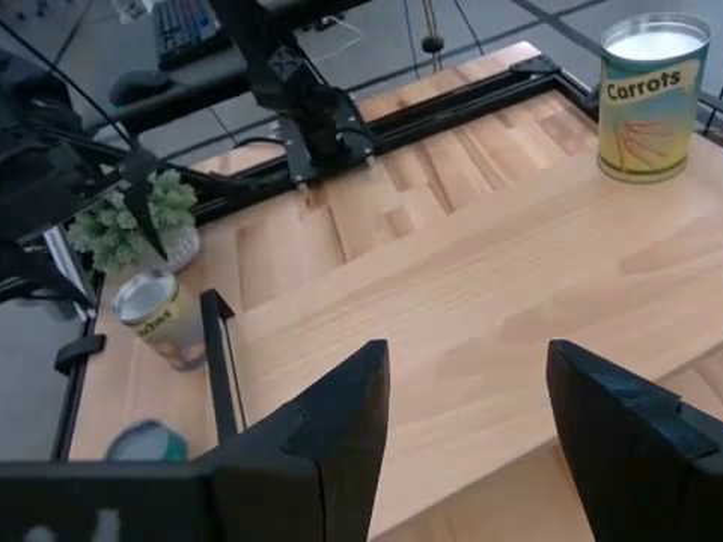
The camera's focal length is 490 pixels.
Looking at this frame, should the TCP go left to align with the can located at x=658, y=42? No
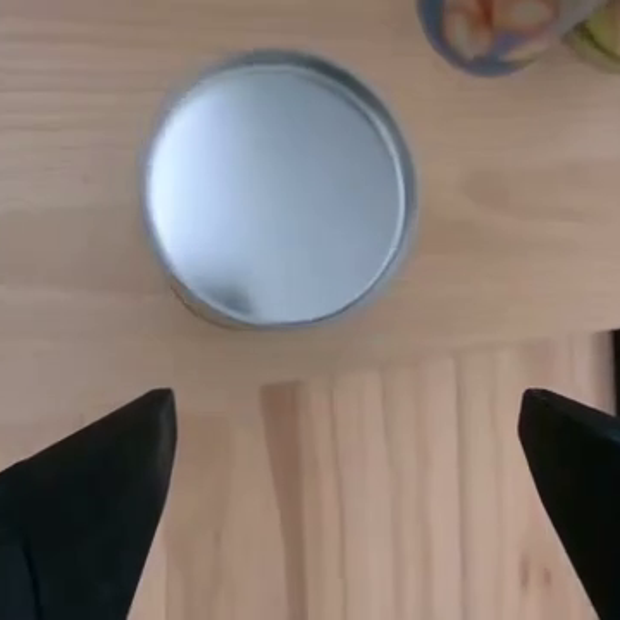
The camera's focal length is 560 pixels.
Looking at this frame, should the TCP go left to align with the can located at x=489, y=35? No
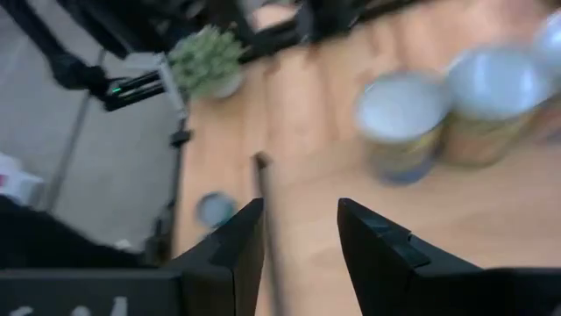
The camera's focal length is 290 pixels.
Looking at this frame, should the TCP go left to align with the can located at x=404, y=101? No
